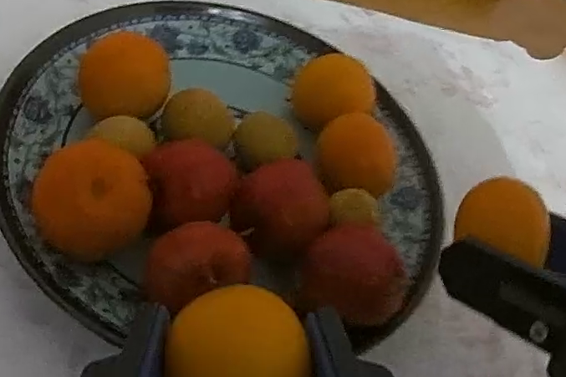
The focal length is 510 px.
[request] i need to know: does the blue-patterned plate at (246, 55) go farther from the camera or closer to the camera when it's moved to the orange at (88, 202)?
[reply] closer
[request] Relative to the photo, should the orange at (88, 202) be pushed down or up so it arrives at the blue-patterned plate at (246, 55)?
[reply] up
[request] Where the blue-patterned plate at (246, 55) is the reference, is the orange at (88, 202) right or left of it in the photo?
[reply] left
